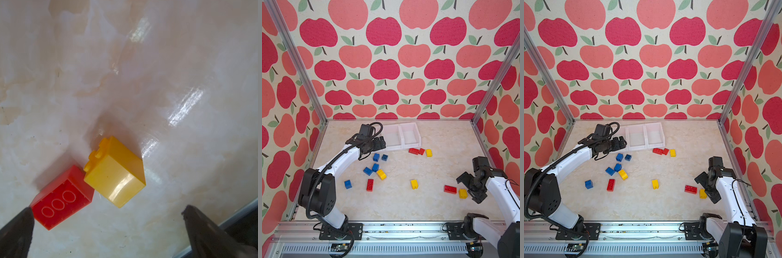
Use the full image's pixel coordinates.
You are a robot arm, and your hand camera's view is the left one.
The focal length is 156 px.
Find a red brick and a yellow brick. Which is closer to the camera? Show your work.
Red brick: at (62, 201), depth ≈ 14.8 cm
Yellow brick: at (115, 171), depth ≈ 11.8 cm
Depths: 11.8 < 14.8
Closer: yellow brick
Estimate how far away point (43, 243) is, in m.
0.208
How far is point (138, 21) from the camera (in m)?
0.111
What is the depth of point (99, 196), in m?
0.169
